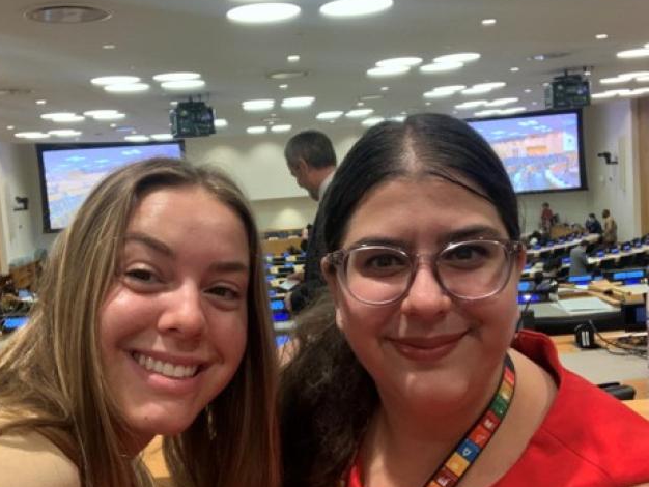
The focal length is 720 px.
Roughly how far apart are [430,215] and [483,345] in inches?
8.7

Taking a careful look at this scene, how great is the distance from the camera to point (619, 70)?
11809 mm

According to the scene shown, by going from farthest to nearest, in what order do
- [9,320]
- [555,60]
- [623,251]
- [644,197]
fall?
[644,197], [623,251], [555,60], [9,320]

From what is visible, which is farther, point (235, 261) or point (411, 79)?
point (411, 79)

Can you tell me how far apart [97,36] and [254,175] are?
16.5 meters

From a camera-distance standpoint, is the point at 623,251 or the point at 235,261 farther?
the point at 623,251

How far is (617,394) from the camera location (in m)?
1.92

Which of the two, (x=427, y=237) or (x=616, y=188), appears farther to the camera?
(x=616, y=188)

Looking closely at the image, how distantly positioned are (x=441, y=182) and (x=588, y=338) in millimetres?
2241

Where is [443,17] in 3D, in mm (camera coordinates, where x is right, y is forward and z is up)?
(1015, 6145, 1938)

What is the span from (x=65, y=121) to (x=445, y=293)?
13.4 m

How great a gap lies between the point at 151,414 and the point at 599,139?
2179 centimetres

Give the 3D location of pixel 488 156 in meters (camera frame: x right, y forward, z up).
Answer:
(0.27, 1.20, 0.14)

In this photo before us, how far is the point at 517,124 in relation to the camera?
21151mm

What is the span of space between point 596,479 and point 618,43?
883 cm

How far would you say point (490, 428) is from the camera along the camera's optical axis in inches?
46.6

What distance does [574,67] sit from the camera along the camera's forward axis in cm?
1086

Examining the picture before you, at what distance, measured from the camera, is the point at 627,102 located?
1883 cm

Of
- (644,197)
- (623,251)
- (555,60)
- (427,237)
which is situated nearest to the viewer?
(427,237)

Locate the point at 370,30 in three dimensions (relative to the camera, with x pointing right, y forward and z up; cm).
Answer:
(42, 653, 194)

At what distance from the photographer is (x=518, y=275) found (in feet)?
3.80

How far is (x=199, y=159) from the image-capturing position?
58.6 inches

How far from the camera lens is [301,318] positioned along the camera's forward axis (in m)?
1.71
